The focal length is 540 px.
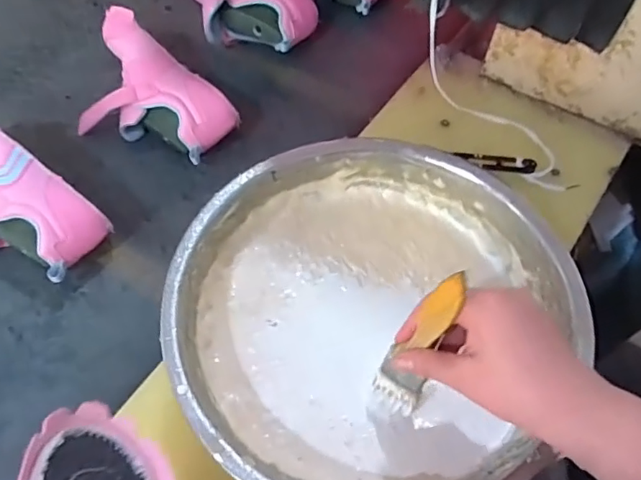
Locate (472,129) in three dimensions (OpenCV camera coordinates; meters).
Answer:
(0.183, -0.132, 0.671)

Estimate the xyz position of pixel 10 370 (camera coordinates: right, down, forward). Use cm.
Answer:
(-31.8, 13.4, 54.4)

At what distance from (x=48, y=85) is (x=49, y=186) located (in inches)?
10.08

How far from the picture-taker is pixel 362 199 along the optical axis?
1.834 feet

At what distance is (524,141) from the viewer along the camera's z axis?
65.6cm

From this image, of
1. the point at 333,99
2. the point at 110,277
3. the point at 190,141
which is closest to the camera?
the point at 110,277

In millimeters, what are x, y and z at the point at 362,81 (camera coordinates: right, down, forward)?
(58, -223, 787)

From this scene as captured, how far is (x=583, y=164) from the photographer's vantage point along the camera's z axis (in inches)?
25.22

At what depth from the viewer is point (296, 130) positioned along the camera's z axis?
2.358 feet

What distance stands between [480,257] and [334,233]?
145mm

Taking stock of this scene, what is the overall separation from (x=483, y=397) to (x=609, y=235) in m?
0.994

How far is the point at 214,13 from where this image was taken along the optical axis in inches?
30.34

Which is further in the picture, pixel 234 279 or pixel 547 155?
pixel 547 155

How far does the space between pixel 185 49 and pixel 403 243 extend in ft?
1.672

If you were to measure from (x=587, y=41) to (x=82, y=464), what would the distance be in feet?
2.073

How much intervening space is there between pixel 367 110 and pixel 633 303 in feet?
2.500

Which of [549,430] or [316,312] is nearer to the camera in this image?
[549,430]

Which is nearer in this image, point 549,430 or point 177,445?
point 549,430

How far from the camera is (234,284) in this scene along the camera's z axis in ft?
1.646

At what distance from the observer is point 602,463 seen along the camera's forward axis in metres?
0.301

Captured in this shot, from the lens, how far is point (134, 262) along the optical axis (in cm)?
61.1

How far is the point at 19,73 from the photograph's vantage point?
773 mm

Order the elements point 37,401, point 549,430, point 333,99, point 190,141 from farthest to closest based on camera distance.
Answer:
point 333,99
point 190,141
point 37,401
point 549,430
